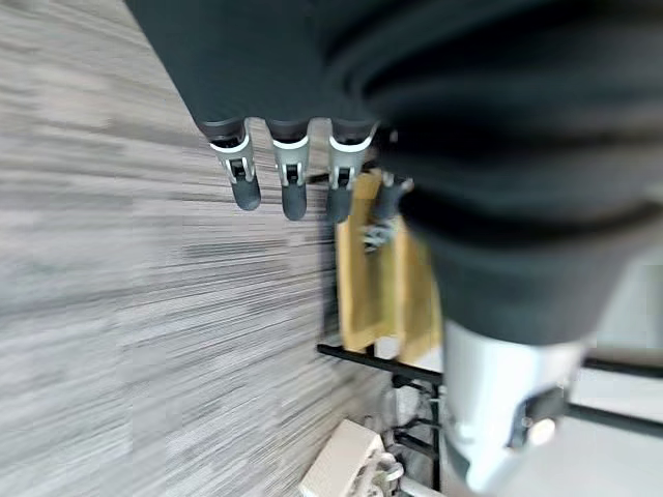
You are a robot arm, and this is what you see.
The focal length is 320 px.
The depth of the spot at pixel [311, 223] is 95.2cm.
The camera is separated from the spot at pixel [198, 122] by 9.7cm.
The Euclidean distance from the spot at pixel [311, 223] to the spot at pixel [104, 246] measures 52.1cm.
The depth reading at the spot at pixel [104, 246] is 56.1cm.
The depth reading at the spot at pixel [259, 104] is 7.6cm.
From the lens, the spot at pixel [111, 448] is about 58.2cm away.
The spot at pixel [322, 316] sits 101.2cm from the camera.
